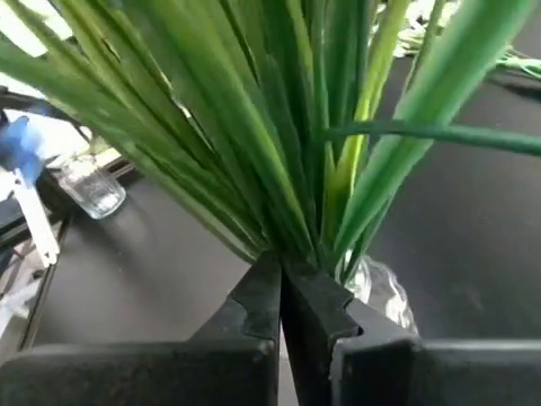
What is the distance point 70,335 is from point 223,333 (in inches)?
15.12

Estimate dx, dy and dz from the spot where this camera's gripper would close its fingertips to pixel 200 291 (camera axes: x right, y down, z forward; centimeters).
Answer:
(-7.1, 6.4, 22.9)

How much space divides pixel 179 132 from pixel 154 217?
0.394m

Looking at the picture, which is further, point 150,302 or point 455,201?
point 150,302

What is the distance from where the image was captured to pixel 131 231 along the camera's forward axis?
0.462 metres

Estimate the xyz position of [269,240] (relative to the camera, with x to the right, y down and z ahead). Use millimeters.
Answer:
(0, 11, 109)

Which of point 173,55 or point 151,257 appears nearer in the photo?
point 173,55

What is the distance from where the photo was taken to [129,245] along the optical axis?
441 millimetres

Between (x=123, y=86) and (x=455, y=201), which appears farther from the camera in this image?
(x=455, y=201)

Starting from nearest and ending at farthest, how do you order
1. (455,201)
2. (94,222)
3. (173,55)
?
1. (173,55)
2. (455,201)
3. (94,222)

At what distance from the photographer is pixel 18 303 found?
177.4cm

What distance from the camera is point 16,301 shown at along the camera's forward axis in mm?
1769

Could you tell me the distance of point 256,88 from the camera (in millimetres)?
85

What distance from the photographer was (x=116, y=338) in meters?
0.338

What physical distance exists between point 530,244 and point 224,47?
0.256 meters

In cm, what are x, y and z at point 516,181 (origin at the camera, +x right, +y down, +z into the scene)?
(18.8, -1.7, 28.8)

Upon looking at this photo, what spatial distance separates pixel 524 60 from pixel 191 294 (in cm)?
38.6

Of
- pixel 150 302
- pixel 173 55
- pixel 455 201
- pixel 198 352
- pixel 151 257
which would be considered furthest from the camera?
pixel 151 257

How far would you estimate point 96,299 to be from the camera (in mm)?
391

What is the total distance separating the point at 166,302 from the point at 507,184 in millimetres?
308

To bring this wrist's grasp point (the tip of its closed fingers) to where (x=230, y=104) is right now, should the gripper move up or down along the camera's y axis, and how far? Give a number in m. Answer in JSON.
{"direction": "up", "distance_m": 0.041}

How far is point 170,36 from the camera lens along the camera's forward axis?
0.241ft

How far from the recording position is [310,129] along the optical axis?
0.095 metres

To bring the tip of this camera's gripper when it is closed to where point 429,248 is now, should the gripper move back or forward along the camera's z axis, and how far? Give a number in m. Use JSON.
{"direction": "forward", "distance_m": 0.167}

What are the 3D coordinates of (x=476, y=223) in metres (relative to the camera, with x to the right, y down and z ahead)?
(0.151, 0.015, 0.276)

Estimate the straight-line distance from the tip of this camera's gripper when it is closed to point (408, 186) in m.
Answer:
0.250

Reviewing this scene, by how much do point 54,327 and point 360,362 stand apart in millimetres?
432
